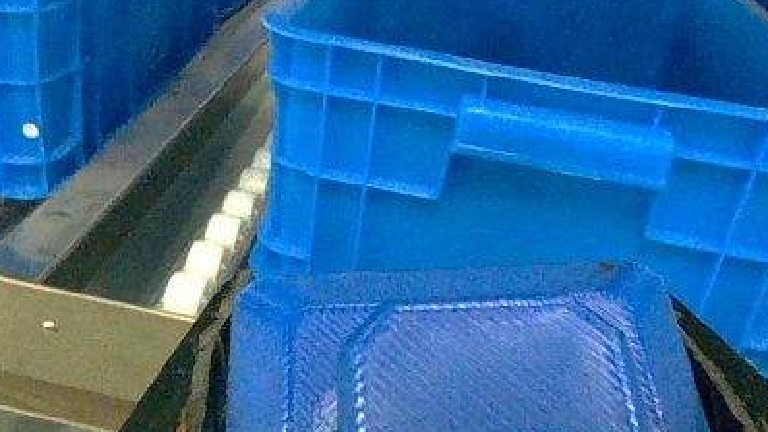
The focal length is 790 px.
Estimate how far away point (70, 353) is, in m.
0.429
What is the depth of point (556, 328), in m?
0.071
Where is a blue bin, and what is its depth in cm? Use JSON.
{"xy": [486, 423], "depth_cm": 6.6}
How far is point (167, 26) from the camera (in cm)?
71.1
